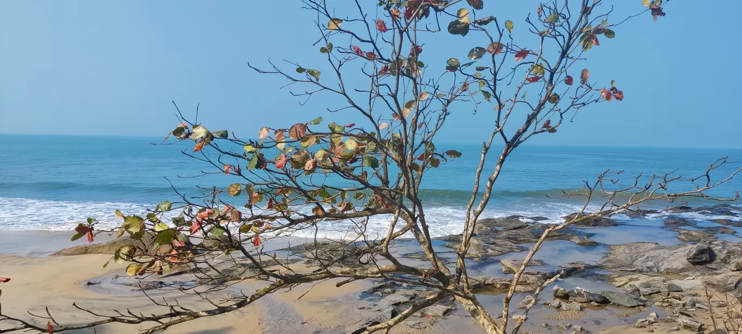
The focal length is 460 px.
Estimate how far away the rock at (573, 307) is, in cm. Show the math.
Opposite edges: (560, 306), (584, 307)
True size ≈ 31.0 cm
Size in the image = √((584 - 560)² + (307 - 306)²) = 24 px
Distance = focal length × true size / size in the image = 460 × 31.0 / 24 = 594.2 cm
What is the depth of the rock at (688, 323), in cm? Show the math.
Opposite edges: (676, 318), (703, 328)
True size ≈ 32.2 cm
Size in the image = √((703 - 676)² + (328 - 318)²) = 29 px
Distance = focal length × true size / size in the image = 460 × 32.2 / 29 = 510.8 cm
